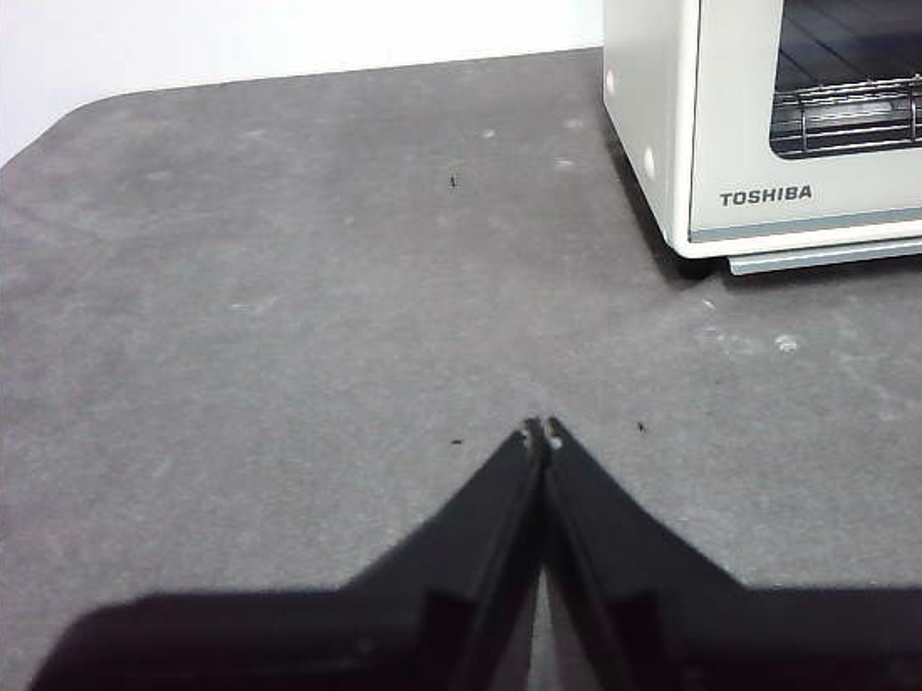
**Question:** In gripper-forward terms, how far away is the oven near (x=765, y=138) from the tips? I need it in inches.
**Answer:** 8.8 in

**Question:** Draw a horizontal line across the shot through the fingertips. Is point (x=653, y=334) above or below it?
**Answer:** above

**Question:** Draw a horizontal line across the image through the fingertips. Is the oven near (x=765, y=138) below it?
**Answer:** no

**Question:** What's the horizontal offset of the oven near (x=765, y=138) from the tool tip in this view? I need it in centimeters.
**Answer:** right by 9.5 cm

